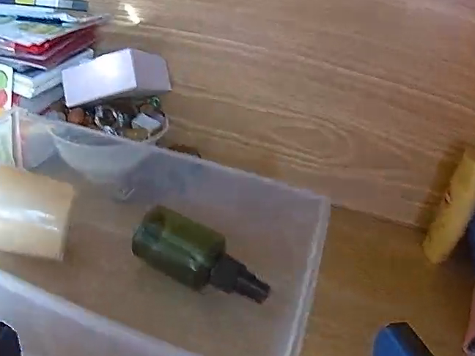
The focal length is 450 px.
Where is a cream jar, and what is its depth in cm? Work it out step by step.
Location: (19, 212)
Opposite edges: (11, 253), (27, 171)
Apparent span = sqrt((27 - 11)^2 + (253 - 171)^2) = 84 px
Physical span: about 5.4 cm
Distance = focal length * physical span / apparent span = 450 * 5.4 / 84 = 28.9 cm
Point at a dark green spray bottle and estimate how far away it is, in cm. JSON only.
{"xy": [195, 254], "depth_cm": 28.7}
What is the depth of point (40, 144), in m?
0.362
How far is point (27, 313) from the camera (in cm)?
20.0
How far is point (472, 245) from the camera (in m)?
0.320
